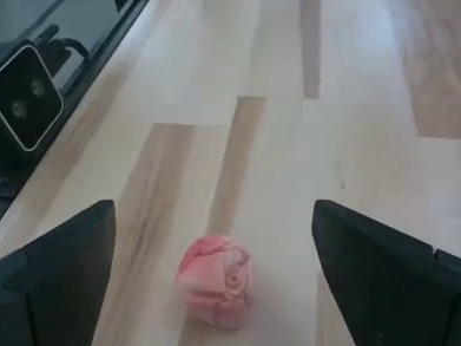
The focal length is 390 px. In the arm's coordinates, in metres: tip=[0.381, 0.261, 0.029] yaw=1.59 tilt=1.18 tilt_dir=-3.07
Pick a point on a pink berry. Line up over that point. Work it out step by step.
Pink berry: at (215, 280)
Where the gripper would land: (222, 253)
Error right in the image ≈ -0.003 m
Error up in the image ≈ -0.009 m
Image right, in the arm's axes = (cos(yaw), sin(yaw)) = (cos(1.59), sin(1.59)) = (-0.019, 1.000)
Image up, in the arm's axes = (-sin(yaw), cos(yaw)) = (-1.000, -0.019)
Move = error right × image right + error up × image up = -0.003 × (-0.019, 1.000) + (-0.009) × (-1.000, -0.019) = (0.009, -0.003) m
Goal = tip + move = (0.381, 0.261) + (0.009, -0.003) = (0.390, 0.258) m
Distance to move = √(0.009² + (-0.003)²) = 0.009 m
Lined up before moving (within 0.02 m)? 0.009 < 0.02, so yes
